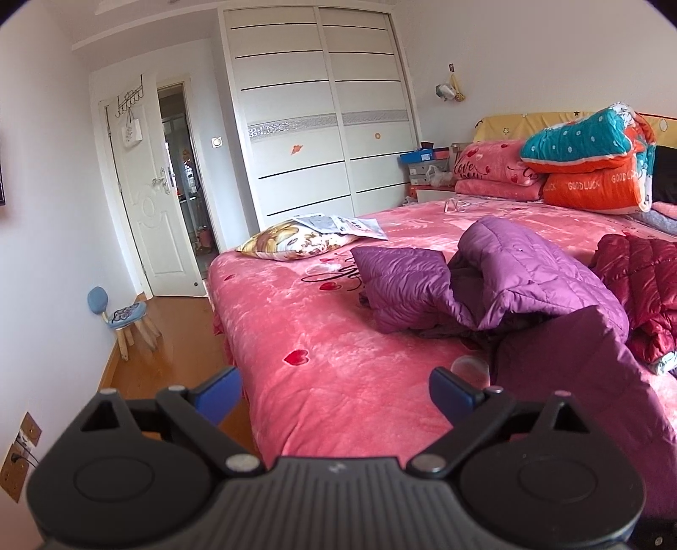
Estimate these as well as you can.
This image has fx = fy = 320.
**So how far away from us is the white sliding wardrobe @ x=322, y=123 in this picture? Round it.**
Roughly 7ft from the viewpoint.

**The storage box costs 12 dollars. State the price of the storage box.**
12 dollars

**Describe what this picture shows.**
A bedroom with a large bed under a pink cover, purple and dark red padded clothing or bedding on top, a white wardrobe and an open white door behind, and a black gripper in the foreground.

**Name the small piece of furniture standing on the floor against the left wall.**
It is a small chair with a blue seat and backrest.

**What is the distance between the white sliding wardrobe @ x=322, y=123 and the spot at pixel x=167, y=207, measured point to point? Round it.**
Close to 4ft.

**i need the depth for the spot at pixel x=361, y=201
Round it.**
The camera is 8ft from the spot at pixel x=361, y=201.

